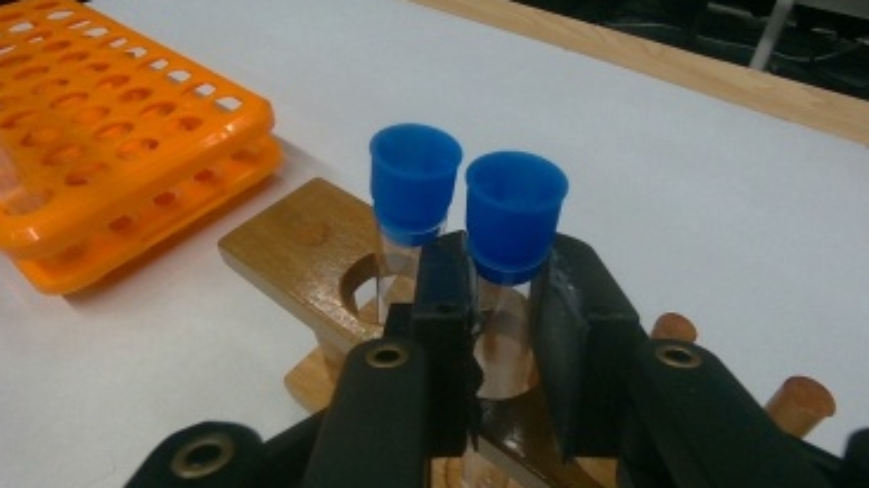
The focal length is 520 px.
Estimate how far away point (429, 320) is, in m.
0.074
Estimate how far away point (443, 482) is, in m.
0.155
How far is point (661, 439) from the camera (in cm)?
6.1
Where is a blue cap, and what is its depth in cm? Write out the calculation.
Position in the image: (517, 183)
Edges: (517, 152), (517, 283)
Size in the image = 283 - 152 = 131 px
Actual size ≈ 2.0 cm
Depth = focal length × actual size / size in the image = 520 × 2.0 / 131 = 7.9 cm
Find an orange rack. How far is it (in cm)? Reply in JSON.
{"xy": [136, 138], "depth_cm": 23.0}
